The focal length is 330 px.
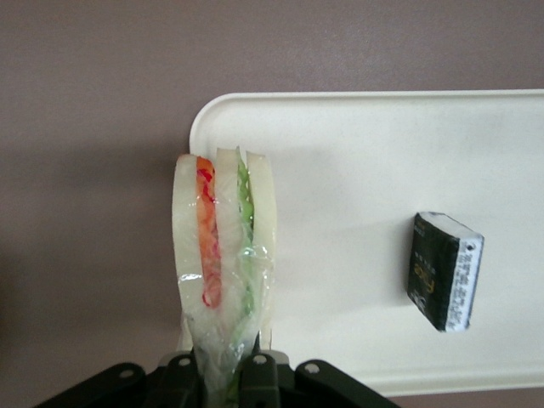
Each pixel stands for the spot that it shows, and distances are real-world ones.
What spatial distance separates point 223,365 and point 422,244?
0.191m

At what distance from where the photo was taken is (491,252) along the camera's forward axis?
0.285 metres

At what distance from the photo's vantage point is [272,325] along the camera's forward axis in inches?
11.34

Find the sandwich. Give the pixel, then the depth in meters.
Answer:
(223, 246), 0.150 meters

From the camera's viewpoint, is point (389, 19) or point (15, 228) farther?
point (15, 228)

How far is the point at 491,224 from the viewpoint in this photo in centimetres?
27.8

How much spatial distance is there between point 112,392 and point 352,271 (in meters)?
0.218

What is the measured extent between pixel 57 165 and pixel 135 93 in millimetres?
81

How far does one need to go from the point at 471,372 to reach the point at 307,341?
169mm

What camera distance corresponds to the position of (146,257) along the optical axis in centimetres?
26.7

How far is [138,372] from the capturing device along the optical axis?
108mm

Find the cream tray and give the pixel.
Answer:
[357,162]

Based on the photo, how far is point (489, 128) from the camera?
255 millimetres

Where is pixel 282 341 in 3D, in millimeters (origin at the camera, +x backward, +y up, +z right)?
(-293, -119, 7)

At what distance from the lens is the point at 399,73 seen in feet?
0.789

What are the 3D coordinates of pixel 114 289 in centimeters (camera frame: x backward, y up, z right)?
(-27.4, -6.8, -13.3)

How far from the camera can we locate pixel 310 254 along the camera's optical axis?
10.76 inches

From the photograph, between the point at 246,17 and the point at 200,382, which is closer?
the point at 200,382

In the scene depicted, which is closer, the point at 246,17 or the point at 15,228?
the point at 246,17
